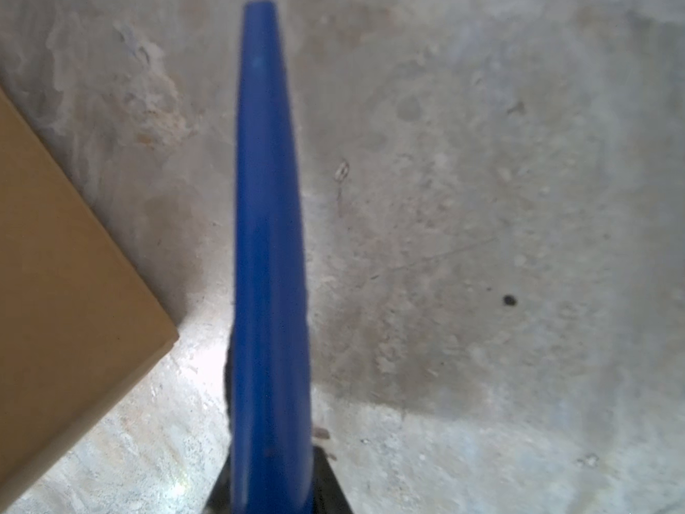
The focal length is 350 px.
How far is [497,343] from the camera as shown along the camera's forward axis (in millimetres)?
99

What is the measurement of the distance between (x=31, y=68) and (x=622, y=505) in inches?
8.10

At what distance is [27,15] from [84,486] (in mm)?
180

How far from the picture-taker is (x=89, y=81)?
0.305ft

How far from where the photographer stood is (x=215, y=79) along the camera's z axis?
0.090m

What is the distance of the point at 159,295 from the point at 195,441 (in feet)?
0.183

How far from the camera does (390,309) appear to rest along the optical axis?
10.0 cm

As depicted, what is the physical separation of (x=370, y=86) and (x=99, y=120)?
81 mm

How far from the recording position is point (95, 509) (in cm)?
14.2

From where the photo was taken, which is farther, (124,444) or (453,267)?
(124,444)

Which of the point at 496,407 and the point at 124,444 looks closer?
the point at 496,407

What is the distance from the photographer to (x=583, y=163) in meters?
0.088

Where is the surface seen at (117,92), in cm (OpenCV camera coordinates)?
(-6.7, -4.6, 9.3)

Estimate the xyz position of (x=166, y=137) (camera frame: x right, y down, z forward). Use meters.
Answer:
(-0.052, -0.033, 0.095)

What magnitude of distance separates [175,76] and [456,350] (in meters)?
0.104

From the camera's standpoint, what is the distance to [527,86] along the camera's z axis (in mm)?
85

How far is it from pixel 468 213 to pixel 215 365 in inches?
3.45

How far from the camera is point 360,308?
101 mm

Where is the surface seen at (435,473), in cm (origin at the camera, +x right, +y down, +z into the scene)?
(2.6, 6.1, 11.1)

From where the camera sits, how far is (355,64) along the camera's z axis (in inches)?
3.40
